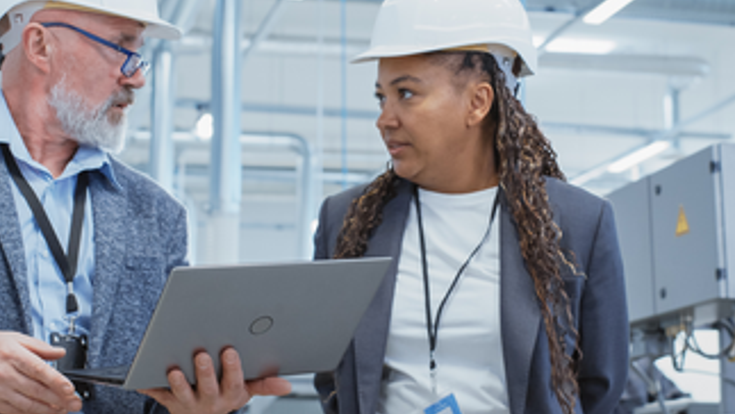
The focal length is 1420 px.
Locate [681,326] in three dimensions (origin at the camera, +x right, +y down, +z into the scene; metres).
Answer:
(0.96, 0.37, 4.33)

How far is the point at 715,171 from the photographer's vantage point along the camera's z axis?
13.0 feet

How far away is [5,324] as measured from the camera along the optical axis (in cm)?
155

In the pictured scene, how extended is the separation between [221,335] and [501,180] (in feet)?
2.01

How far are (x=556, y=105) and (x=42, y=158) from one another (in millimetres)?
13063

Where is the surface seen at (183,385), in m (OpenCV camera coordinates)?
(-0.19, 0.18, 1.45)

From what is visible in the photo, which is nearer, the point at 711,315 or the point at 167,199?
the point at 167,199

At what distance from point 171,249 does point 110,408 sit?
0.25 m

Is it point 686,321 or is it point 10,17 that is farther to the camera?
point 686,321

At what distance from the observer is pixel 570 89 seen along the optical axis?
1395 cm

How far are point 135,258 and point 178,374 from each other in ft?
0.90

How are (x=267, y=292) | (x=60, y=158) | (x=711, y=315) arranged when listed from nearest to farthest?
(x=267, y=292) → (x=60, y=158) → (x=711, y=315)

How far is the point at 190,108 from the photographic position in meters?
14.9

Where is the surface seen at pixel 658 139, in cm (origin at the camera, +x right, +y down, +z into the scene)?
(260, -60, 1262)

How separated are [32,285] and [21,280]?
4 centimetres

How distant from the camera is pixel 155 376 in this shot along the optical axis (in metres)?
1.41

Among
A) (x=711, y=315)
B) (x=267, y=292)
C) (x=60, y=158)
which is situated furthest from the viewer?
(x=711, y=315)

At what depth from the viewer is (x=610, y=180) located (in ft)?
56.3

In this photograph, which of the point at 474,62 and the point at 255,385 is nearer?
the point at 255,385

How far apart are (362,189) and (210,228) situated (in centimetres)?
672

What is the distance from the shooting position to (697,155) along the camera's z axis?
3982 mm

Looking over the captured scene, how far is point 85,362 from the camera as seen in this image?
60.0 inches

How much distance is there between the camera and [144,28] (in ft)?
5.81
